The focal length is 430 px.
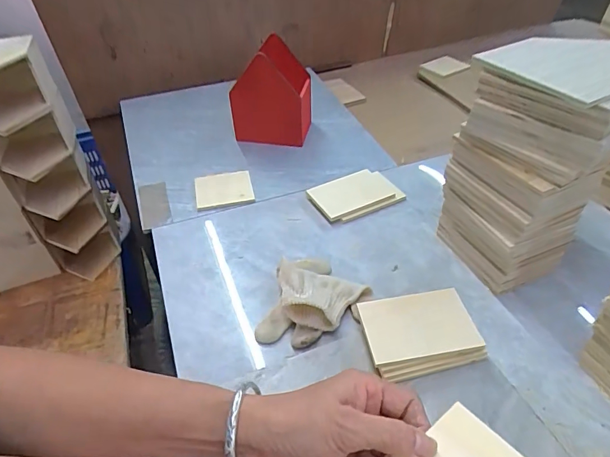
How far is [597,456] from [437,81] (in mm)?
811

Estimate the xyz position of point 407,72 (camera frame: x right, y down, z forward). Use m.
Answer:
(0.235, -0.356, 1.012)

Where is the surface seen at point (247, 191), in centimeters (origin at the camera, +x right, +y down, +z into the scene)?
(-8.4, -5.3, 64.3)

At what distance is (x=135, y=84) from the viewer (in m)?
0.97

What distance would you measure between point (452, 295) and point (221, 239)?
30.5 centimetres

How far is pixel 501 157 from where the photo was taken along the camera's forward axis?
0.42 metres

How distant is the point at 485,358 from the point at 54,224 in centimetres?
79.4

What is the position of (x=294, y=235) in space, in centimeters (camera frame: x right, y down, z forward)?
(-1.3, 1.0, 57.3)

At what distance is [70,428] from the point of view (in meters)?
0.28

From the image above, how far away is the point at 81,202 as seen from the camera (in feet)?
2.78

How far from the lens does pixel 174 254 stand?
56.5 centimetres

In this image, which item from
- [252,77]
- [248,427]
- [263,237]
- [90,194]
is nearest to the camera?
[248,427]

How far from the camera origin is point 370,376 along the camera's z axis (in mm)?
286

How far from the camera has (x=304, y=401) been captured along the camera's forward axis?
0.27 meters

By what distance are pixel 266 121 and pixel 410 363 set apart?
0.49m

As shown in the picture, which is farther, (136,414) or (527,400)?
(527,400)

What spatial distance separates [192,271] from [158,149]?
0.983 feet

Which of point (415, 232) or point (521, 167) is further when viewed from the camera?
point (415, 232)

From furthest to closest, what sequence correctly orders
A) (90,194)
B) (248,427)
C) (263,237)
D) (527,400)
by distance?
1. (90,194)
2. (263,237)
3. (527,400)
4. (248,427)

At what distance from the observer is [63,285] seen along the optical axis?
33.84 inches

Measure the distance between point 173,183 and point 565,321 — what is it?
0.56 m

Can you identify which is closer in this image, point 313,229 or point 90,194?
point 313,229

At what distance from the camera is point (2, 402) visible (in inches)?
10.96
